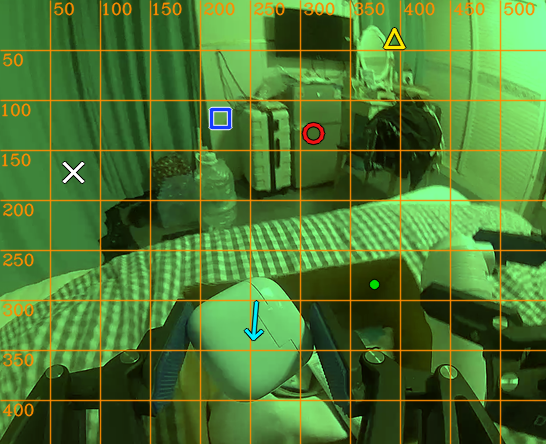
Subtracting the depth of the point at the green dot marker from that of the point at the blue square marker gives 1.63 meters.
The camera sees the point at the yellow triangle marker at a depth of 1.90 meters.
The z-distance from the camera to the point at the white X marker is 1.21 meters.
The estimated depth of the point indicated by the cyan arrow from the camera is 0.09 meters.
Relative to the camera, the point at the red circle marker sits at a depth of 1.78 meters.
